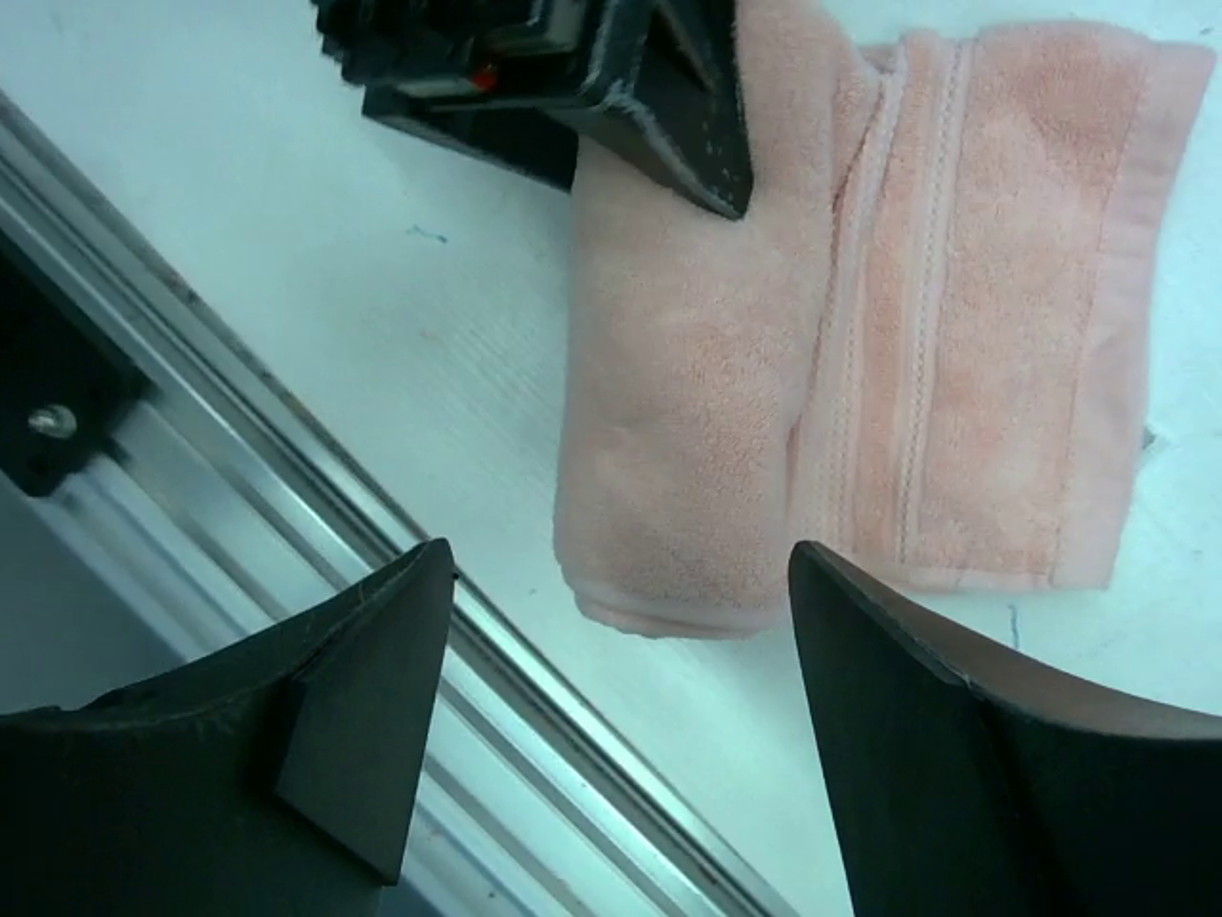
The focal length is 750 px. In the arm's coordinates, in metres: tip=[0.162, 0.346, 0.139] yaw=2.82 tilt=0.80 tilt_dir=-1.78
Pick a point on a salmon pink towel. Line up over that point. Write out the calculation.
Salmon pink towel: pixel (919, 306)
Spot straight below the gripper: (644, 518)
Error right in the picture ≈ 0.087 m
Error up in the picture ≈ 0.064 m
Picture right, in the arm's axes = (cos(yaw), sin(yaw)) = (cos(2.82), sin(2.82)) = (-0.949, 0.316)
Picture up, in the arm's axes = (-sin(yaw), cos(yaw)) = (-0.316, -0.949)
Move = error right × picture right + error up × picture up = 0.087 × (-0.949, 0.316) + 0.064 × (-0.316, -0.949) = (-0.103, -0.033) m
Target = tip + move = (0.162, 0.346) + (-0.103, -0.033) = (0.059, 0.313) m
Length of the move = √((-0.103)² + (-0.033)²) = 0.108 m
Lined up before the move (within 0.02 m)? 0.108 ≥ 0.02, so no
